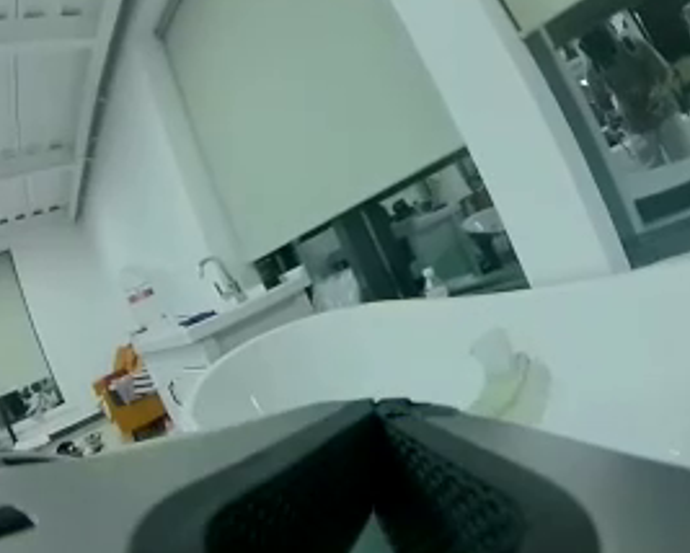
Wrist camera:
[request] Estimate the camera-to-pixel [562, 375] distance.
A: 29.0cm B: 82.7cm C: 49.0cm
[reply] B
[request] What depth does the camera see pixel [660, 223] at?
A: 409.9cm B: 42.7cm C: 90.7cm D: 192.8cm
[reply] C
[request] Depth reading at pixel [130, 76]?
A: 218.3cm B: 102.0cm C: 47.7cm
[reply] A
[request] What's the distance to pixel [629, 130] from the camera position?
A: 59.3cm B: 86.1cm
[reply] B
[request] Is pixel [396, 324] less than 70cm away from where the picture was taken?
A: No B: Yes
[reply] A
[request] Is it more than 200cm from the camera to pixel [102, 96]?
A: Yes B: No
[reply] A
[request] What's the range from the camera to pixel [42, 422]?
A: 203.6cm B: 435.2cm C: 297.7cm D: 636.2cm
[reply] B
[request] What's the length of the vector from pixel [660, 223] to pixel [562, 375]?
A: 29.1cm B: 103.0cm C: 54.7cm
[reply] C
